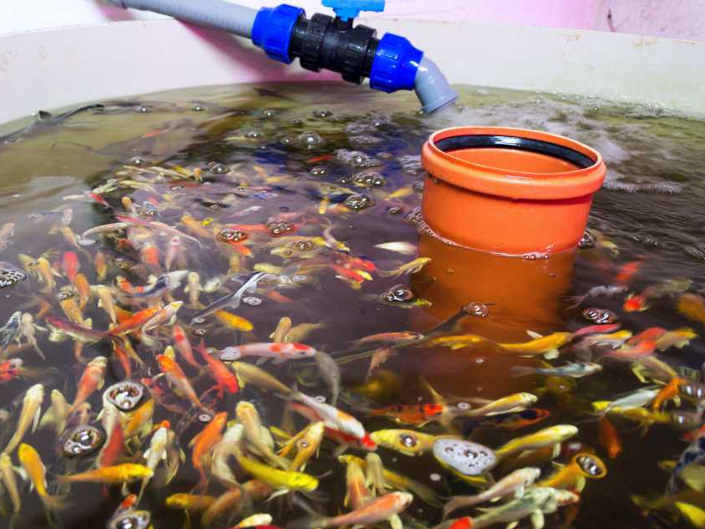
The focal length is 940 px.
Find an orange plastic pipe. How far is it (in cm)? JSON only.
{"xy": [508, 193], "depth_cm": 93.0}
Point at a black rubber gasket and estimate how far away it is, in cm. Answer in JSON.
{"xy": [515, 145], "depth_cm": 104.8}
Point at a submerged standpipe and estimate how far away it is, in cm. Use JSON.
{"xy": [502, 236], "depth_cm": 96.7}
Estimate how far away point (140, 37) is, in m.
1.42
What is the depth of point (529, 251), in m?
0.97
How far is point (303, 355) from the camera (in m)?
0.82
